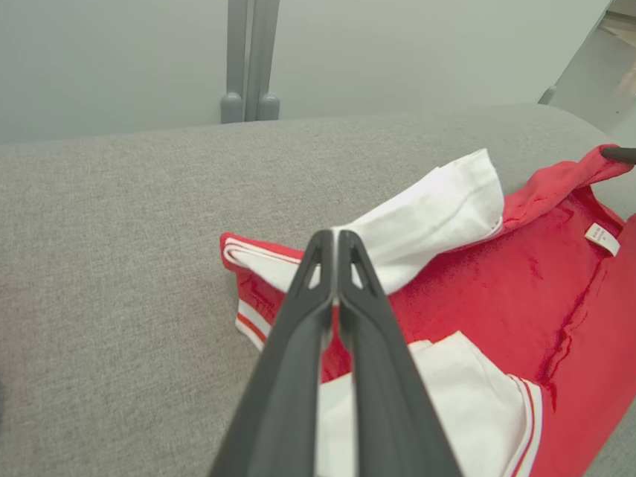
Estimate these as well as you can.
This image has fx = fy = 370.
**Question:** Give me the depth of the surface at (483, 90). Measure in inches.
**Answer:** It's roughly 37.4 in from the lens.

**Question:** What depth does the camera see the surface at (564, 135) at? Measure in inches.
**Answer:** Roughly 21.3 in from the viewpoint.

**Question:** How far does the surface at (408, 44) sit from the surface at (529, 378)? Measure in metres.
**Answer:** Around 0.706 m.

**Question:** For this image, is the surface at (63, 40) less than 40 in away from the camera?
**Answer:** Yes.

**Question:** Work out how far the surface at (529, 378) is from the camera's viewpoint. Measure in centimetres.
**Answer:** Approximately 23.8 cm.

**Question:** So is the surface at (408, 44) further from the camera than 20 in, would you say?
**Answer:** Yes.

